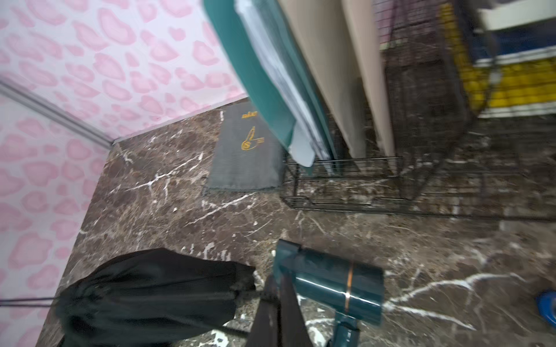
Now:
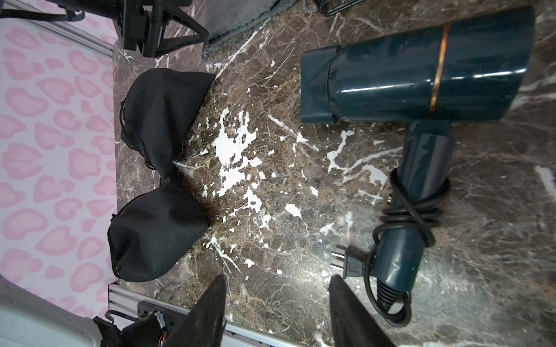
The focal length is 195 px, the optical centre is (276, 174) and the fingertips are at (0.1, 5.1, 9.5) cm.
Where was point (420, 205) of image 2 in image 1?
out of view
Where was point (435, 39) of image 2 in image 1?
[347, 270]
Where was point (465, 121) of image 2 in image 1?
[364, 318]
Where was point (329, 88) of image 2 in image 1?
[292, 273]
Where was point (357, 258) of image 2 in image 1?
out of view
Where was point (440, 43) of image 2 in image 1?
[348, 274]
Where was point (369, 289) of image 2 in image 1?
out of view
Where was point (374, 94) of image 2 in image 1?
[317, 288]
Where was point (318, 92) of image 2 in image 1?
[285, 272]
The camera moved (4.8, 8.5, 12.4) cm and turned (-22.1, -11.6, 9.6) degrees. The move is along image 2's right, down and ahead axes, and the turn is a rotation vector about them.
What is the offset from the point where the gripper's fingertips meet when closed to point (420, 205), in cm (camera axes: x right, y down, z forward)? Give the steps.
Match in image 1: out of view, so can't triangulate
Depth ≈ 15.1 cm
Right of the camera = (x − centre x) × depth / focal length = (420 − 276) × 15.1 / 195 = 11.2 cm
Down from the camera = (y − centre y) × depth / focal length = (205 − 174) × 15.1 / 195 = 2.4 cm
From the fingertips = (right, down, depth) − fingertips = (11.2, 2.4, 15.1) − (0.1, 5.1, 9.5) = (11.1, -2.7, 5.6) cm
Between the fingers? no
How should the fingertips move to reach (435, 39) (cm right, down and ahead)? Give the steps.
Match in image 1: (347, 270)
Lens distortion: small, but non-square pixels can throw off triangulation
Depth ≈ 13.3 cm
Right of the camera ≈ 10.9 cm
Down from the camera ≈ -8.6 cm
From the fingertips = (right, down, depth) − fingertips = (10.9, -8.6, 13.3) − (0.1, 5.1, 9.5) = (10.8, -13.7, 3.8) cm
Between the fingers? no
